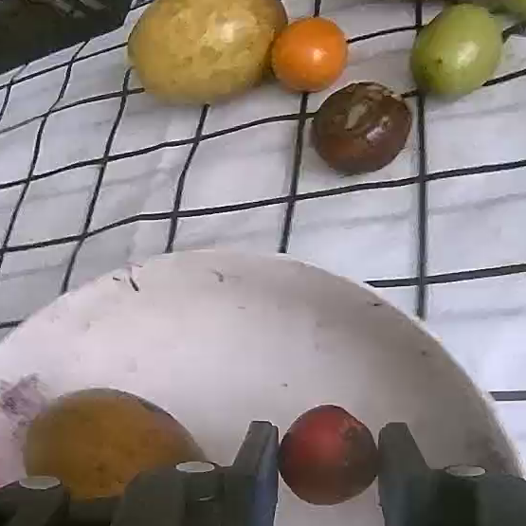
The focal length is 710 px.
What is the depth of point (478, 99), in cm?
24.5
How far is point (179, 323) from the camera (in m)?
0.213
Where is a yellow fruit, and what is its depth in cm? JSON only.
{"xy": [207, 41], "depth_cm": 25.6}
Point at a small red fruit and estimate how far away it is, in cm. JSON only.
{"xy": [328, 453], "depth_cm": 13.8}
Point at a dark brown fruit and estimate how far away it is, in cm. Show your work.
Pixel: (361, 128)
Opposite edges: (325, 164), (395, 94)
Span in pixels = √((395 - 325)² + (164 - 94)²) = 99 px
Real span ≈ 3.4 cm
Depth = focal length × real span / span in pixels = 710 × 3.4 / 99 = 24.4 cm
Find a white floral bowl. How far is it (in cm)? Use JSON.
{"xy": [205, 330], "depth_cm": 21.1}
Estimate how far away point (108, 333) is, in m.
0.218
